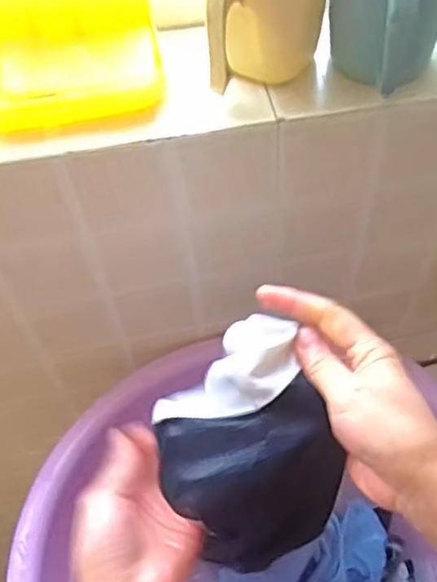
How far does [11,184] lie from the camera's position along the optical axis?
0.452m

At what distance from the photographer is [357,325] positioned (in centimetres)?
37.4

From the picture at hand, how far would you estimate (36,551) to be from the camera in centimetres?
50.2

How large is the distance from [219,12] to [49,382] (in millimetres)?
380

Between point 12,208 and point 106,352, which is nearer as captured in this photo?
point 12,208

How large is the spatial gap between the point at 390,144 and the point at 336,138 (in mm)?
46

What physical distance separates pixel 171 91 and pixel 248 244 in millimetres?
138

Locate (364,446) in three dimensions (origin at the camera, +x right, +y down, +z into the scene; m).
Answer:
(0.078, 0.083, 0.329)

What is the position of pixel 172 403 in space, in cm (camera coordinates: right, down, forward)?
(-2.8, 7.1, 39.8)

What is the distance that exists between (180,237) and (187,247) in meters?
0.012

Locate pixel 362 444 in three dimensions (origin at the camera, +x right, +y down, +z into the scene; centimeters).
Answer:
(7.7, 8.2, 33.0)

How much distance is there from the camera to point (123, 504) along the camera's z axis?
40.9cm

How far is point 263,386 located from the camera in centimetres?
36.8

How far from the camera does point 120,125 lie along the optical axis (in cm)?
45.3

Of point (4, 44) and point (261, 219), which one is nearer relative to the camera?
point (4, 44)

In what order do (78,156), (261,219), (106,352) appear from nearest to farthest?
1. (78,156)
2. (261,219)
3. (106,352)

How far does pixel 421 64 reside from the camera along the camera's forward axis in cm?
45.8

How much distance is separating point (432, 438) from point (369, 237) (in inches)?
10.48

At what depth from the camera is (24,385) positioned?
625 millimetres

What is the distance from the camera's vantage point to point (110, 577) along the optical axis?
1.249ft

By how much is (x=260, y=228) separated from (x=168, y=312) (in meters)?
0.124

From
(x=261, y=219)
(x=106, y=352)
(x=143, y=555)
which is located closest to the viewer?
(x=143, y=555)

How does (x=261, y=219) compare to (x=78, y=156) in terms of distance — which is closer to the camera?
(x=78, y=156)
